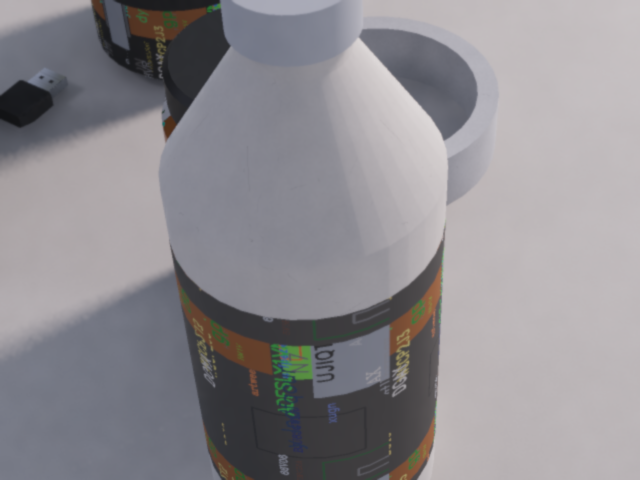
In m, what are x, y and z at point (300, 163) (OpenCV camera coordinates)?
(-0.004, -0.016, 0.266)

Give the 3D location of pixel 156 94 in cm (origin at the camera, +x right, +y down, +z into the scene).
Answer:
(-6.7, -5.9, 50.8)

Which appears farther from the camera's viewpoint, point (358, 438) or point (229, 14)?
point (358, 438)

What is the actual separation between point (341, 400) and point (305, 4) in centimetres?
10.6

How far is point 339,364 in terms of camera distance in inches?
11.75

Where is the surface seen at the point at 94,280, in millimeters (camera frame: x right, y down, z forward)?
(-80, 14, 438)

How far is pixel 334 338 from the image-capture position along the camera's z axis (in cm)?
29.1

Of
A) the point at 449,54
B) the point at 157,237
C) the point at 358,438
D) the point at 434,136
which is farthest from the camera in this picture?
the point at 449,54

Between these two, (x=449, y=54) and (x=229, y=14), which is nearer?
(x=229, y=14)

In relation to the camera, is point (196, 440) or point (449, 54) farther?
point (449, 54)

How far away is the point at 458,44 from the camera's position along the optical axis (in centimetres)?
48.4

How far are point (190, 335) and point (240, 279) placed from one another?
4.6 centimetres

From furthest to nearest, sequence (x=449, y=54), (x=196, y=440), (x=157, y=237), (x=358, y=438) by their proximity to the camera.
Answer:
1. (x=449, y=54)
2. (x=157, y=237)
3. (x=196, y=440)
4. (x=358, y=438)

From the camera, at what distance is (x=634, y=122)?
48.4 cm

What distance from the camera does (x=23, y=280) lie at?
0.44 metres

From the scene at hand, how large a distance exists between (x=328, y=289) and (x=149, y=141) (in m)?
0.23

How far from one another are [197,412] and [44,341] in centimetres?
6.2

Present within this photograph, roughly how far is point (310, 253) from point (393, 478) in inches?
3.94

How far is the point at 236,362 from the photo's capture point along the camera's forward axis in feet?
1.00

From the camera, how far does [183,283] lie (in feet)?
0.99

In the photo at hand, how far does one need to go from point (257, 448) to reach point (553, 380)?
0.12 meters

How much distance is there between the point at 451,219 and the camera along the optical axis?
452 mm

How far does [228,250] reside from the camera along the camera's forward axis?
27.5 centimetres
